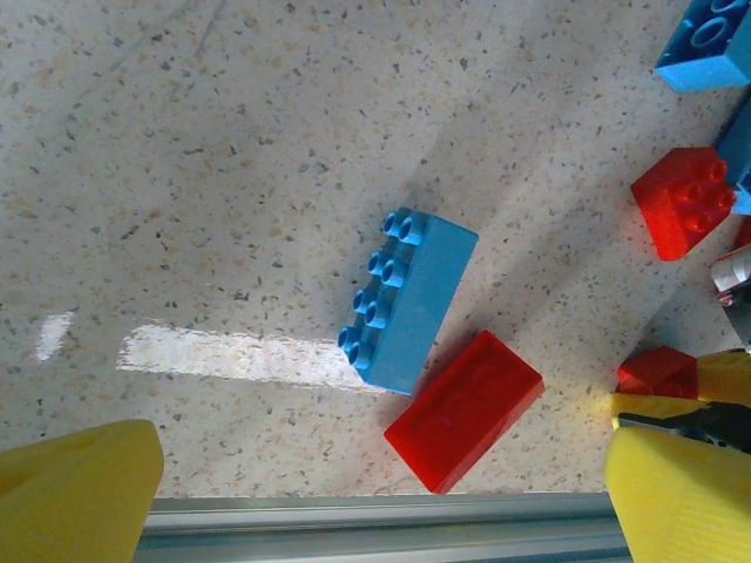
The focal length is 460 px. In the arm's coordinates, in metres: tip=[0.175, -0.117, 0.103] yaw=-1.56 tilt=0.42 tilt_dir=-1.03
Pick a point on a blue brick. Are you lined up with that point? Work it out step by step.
Blue brick: pixel (411, 299)
Going straight down, the gripper lands at: (295, 310)
Gap right in the picture ~ 0.034 m
Gap up in the picture ~ 0.011 m
Picture right, in the arm's axes = (cos(yaw), sin(yaw)) = (cos(-1.56), sin(-1.56)) = (0.011, -1.000)
Picture up, in the arm's axes = (-sin(yaw), cos(yaw)) = (1.000, 0.011)
Move = gap right * picture right + gap up * picture up = 0.034 * (0.011, -1.000) + 0.011 * (1.000, 0.011) = (0.011, -0.034) m
Goal = tip + move = (0.175, -0.117) + (0.011, -0.034) = (0.186, -0.151) m
Distance to move = sqrt(0.011**2 + (-0.034)**2) = 0.036 m
Lined up (within 0.02 m)? 0.036 >= 0.02, so no
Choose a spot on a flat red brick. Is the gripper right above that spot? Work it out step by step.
Flat red brick: pixel (464, 411)
Going straight down, the gripper lands at: (295, 310)
Gap right in the picture ~ 0.063 m
Gap up in the picture ~ -0.043 m
Picture right, in the arm's axes = (cos(yaw), sin(yaw)) = (cos(-1.56), sin(-1.56)) = (0.011, -1.000)
Picture up, in the arm's axes = (-sin(yaw), cos(yaw)) = (1.000, 0.011)
Move = gap right * picture right + gap up * picture up = 0.063 * (0.011, -1.000) + (-0.043) * (1.000, 0.011) = (-0.042, -0.063) m
Goal = tip + move = (0.175, -0.117) + (-0.042, -0.063) = (0.133, -0.180) m
Distance to move = sqrt((-0.042)**2 + (-0.063)**2) = 0.076 m
Lined up (within 0.02 m)? 0.076 >= 0.02, so no
